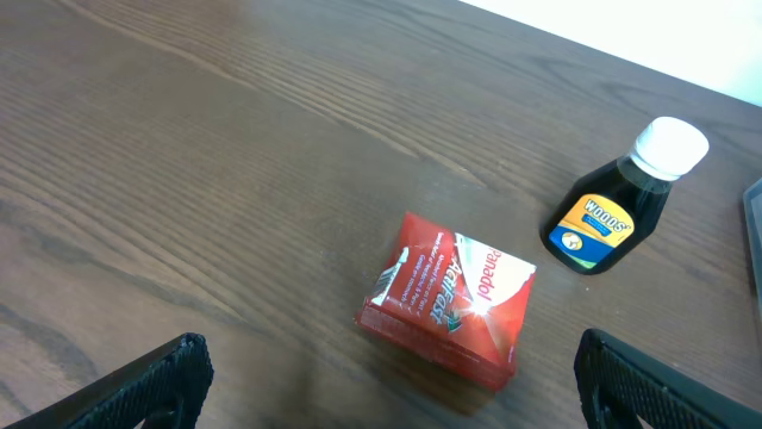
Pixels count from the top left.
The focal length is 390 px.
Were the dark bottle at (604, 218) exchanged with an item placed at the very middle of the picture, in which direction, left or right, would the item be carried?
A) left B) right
B
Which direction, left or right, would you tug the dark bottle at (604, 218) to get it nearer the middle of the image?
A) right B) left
B
